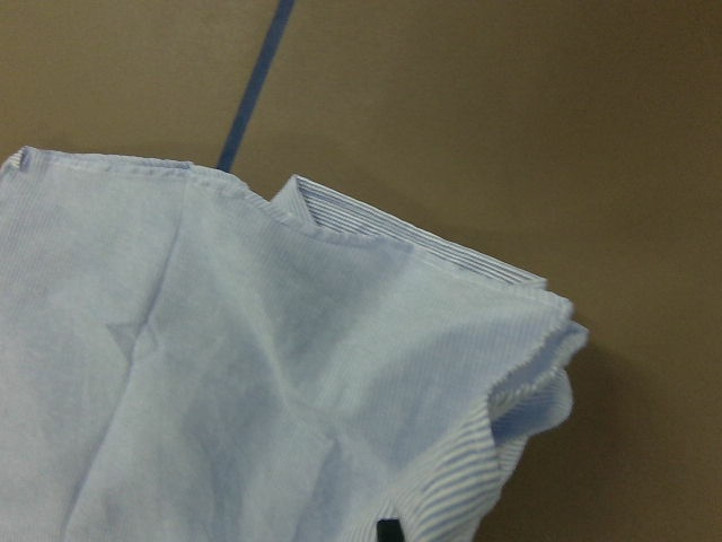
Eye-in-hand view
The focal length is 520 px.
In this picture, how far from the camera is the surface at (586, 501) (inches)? 11.3in
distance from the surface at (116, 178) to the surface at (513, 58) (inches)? 10.2in
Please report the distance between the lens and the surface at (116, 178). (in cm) 34.3cm
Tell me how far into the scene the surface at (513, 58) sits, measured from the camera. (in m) 0.293m
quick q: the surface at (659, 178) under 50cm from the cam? yes
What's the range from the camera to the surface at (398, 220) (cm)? 30.8cm
